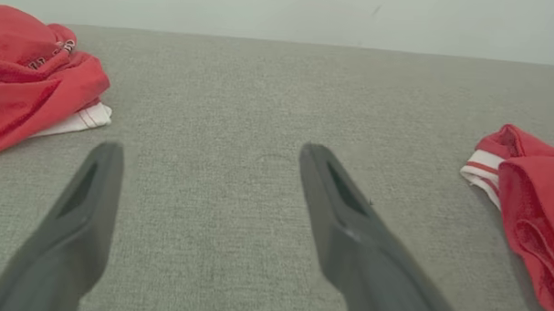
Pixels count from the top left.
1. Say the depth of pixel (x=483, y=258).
Roughly 10.2 in from the viewpoint.
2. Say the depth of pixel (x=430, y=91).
Roughly 16.3 in from the viewpoint.
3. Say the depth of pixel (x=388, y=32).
Roughly 27.7 in from the viewpoint.
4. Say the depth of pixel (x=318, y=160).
Roughly 4.0 in from the viewpoint.
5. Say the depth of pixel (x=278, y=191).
Roughly 10.5 in from the viewpoint.
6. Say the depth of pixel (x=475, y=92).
Roughly 16.8 in from the viewpoint.
